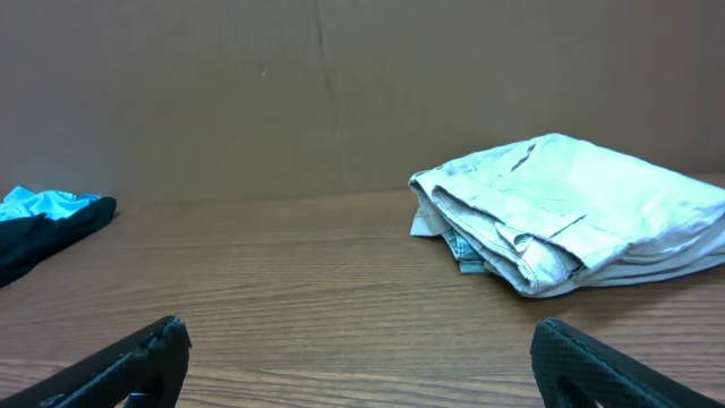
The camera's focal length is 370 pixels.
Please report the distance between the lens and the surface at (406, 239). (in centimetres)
49.1 cm, roughly.
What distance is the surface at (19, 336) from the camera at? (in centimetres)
40.8 cm or so.
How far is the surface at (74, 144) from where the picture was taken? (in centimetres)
68.1 cm.
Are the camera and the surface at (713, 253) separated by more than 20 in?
no
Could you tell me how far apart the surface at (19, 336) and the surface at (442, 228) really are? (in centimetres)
The distance is about 49.7 cm.
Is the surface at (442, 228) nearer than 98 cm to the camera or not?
yes
